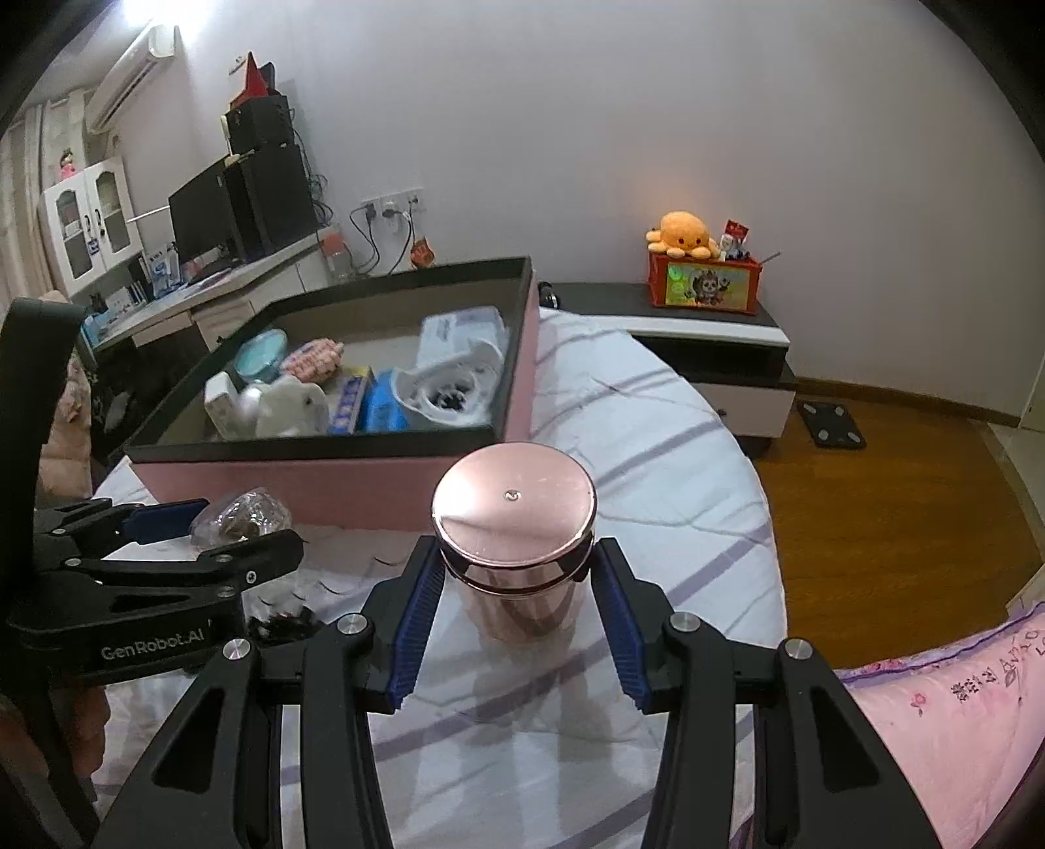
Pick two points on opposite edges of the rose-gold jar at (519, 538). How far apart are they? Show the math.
Real size ≈ 4.2 cm
Opposite edges: (446, 563), (595, 514)
Size in the image = √((595 − 446)² + (563 − 514)²) = 157 px
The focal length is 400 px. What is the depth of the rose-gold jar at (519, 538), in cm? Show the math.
Distance = focal length × real size / size in the image = 400 × 4.2 / 157 = 10.7 cm
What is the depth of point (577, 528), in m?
0.104
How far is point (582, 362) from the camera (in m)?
0.277
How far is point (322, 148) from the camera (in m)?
1.034
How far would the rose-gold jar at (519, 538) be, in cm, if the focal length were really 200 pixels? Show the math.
Distance = focal length × real size / size in the image = 200 × 4.2 / 157 = 5.4 cm
